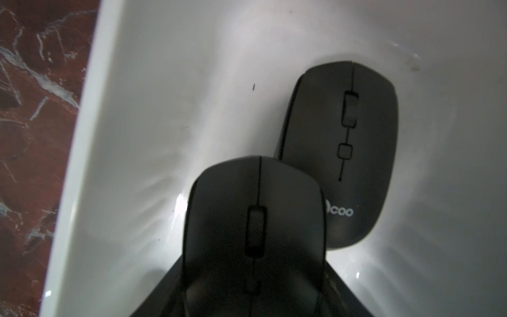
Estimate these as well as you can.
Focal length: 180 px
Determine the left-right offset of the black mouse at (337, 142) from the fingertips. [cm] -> 4.2 centimetres right.
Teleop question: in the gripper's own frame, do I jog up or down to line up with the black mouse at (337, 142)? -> Up.
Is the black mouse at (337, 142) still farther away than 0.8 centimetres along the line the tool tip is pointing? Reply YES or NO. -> YES.
